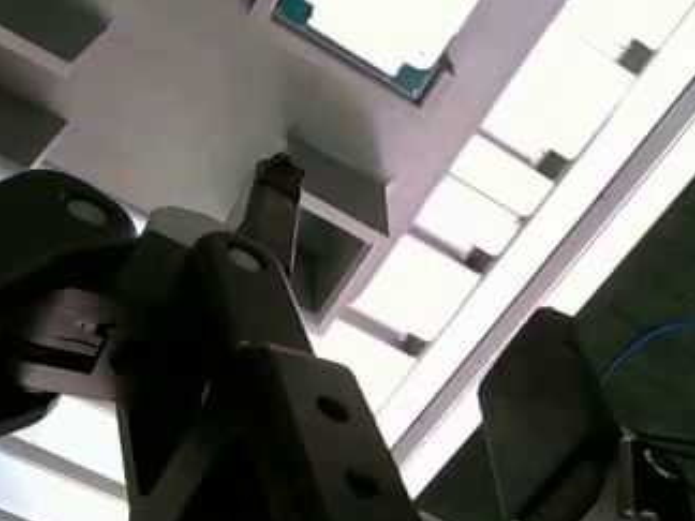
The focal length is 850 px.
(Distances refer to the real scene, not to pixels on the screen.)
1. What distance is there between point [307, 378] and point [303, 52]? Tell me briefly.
It's about 16.3 cm.
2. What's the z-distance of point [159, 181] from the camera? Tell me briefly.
The depth is 26.8 cm.
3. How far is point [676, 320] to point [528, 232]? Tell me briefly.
105.8 cm or so.
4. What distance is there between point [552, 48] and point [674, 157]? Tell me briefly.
I'd say 5.4 cm.
